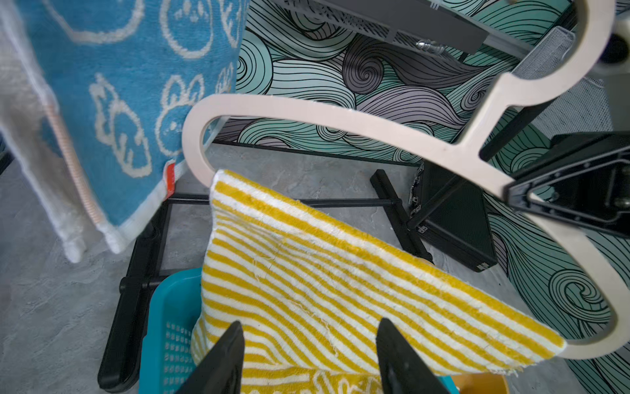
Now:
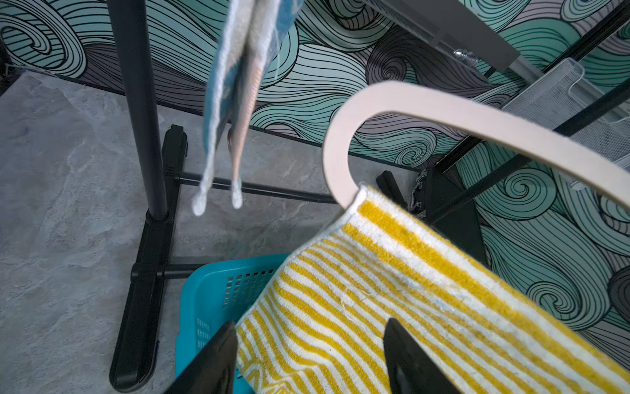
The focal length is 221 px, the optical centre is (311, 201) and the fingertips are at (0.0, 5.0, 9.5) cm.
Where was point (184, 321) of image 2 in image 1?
[151, 324]
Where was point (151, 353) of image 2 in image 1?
[135, 357]
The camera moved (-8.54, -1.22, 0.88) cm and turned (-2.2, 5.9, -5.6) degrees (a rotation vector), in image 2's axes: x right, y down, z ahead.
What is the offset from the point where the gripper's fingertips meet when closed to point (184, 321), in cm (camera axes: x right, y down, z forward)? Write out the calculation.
Match in image 1: (151, 324)
Lens distortion: small
With the camera's turn undone = (151, 324) rotated by (2.2, -5.9, 5.6) degrees = (105, 305)
Parallax in x = 105 - 184 = -79 px
Pixels from centre = 105 - 311 = -206 px
Depth = (focal length * move right - pixels from centre * move ahead) / parallax = (221 * (-8.54) - (-206) * 0.88) / (-79) = (-1887.34 - (-181.28)) / (-79) = -1706.06 / (-79) = 21.6 cm
Right of the camera ≈ -12.4 cm
Down from the camera ≈ 11.1 cm
From the fingertips = (right, down, depth) - fingertips = (-12.4, 11.1, 21.6) - (0.0, 5.0, 9.5) = (-12.4, 6.1, 12.1) cm
Between the fingers? no
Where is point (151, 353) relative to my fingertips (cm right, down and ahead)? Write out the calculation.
Match in image 1: (135, 357)
Lens distortion: small
With the camera's turn undone = (135, 357) rotated by (2.2, -5.9, 5.6) degrees = (84, 339)
Parallax in x = 84 - 151 = -67 px
Pixels from centre = 84 - 311 = -227 px
Depth = (focal length * move right - pixels from centre * move ahead) / parallax = (221 * (-8.54) - (-227) * 0.88) / (-67) = (-1887.34 - (-199.76)) / (-67) = -1687.58 / (-67) = 25.2 cm
Right of the camera ≈ -18.3 cm
Down from the camera ≈ 16.3 cm
From the fingertips = (right, down, depth) - fingertips = (-18.3, 16.3, 25.2) - (0.0, 5.0, 9.5) = (-18.3, 11.3, 15.7) cm
Between the fingers? no
